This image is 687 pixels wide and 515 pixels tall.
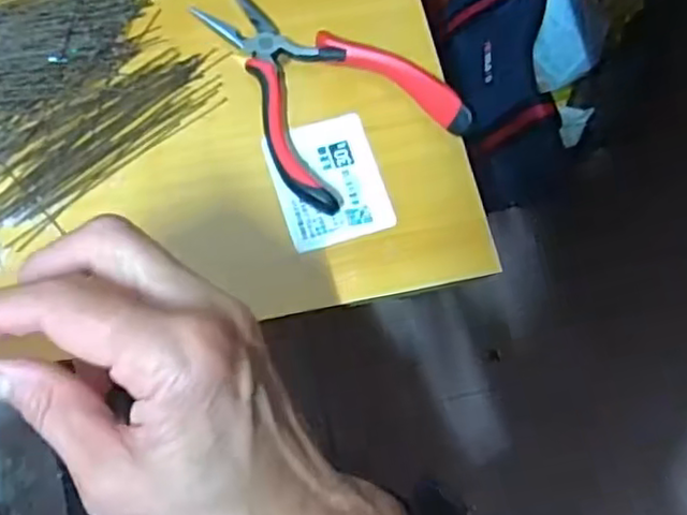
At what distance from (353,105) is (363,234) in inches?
2.53

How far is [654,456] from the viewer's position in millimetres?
820

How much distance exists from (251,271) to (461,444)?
55.7 centimetres

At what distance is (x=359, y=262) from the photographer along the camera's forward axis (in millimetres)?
335

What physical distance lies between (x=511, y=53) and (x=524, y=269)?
25.8cm

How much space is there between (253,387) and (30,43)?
22.8 cm

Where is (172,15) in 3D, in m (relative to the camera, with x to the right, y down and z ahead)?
(-0.086, -0.122, 0.350)

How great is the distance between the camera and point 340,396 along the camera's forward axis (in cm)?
82.5

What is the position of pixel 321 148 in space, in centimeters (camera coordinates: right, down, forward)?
(-1.1, -5.3, 34.4)

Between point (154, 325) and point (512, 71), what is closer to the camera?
point (154, 325)

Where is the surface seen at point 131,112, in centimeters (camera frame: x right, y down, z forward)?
(-10.2, -7.0, 33.5)

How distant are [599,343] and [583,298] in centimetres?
5.1

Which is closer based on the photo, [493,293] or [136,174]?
[136,174]

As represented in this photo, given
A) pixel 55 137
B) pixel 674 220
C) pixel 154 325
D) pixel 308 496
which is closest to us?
pixel 154 325

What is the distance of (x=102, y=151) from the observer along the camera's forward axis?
1.076 ft

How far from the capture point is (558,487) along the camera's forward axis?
822 millimetres

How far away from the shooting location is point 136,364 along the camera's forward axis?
0.195 meters

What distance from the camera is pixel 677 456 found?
82.0 centimetres

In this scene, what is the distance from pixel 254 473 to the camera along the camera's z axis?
20.4 cm

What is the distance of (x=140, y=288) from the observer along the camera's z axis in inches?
8.25

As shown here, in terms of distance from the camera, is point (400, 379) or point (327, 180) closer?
point (327, 180)

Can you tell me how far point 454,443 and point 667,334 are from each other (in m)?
0.248

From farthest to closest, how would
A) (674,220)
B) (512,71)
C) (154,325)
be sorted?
(674,220) > (512,71) > (154,325)
